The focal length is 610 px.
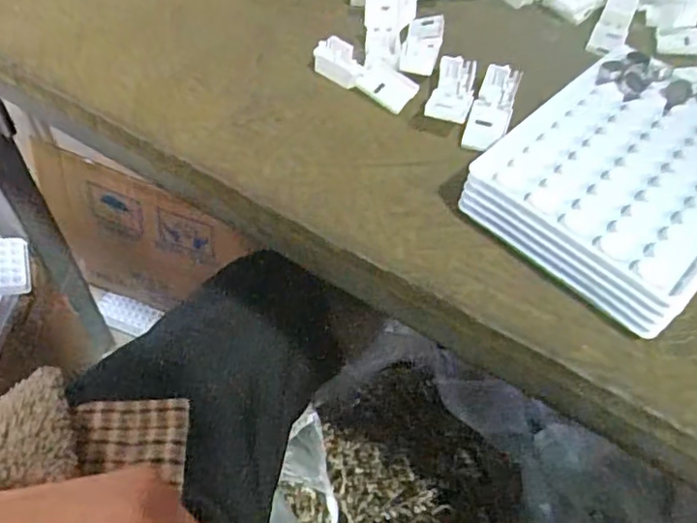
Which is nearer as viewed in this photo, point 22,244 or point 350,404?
point 22,244

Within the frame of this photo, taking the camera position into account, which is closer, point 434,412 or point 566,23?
point 566,23

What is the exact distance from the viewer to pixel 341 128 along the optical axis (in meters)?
0.307

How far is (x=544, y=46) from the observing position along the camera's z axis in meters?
0.354

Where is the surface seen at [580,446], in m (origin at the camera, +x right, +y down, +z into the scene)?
(0.277, 0.221, 0.725)

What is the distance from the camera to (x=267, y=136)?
11.82 inches

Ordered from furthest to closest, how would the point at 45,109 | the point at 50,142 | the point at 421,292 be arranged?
1. the point at 50,142
2. the point at 45,109
3. the point at 421,292

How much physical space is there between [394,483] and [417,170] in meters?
0.549

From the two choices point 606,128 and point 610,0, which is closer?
point 606,128

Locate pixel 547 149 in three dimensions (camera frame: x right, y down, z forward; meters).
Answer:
(0.087, -0.049, 0.265)

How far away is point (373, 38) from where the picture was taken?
33.0 centimetres

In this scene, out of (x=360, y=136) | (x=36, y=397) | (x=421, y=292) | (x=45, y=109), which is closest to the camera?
(x=421, y=292)

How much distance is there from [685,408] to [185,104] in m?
0.266

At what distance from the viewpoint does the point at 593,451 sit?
2.374 feet

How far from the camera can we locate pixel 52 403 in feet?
1.167

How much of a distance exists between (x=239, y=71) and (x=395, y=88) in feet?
0.290

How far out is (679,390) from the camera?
0.748 feet

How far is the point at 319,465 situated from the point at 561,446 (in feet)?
0.972

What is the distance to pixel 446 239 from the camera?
10.54 inches

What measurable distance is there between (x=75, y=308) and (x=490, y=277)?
74.3cm

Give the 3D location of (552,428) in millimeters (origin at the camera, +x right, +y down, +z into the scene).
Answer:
(243, 199, 725)

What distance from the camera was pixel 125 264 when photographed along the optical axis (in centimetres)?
93.4

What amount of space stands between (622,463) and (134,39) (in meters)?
0.685
